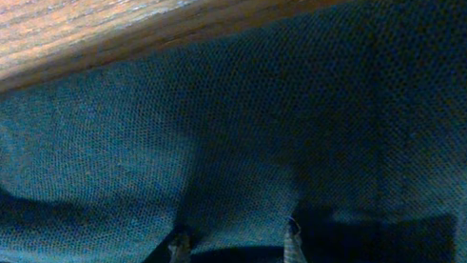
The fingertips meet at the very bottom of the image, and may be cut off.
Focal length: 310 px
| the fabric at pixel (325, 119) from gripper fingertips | 2 inches |
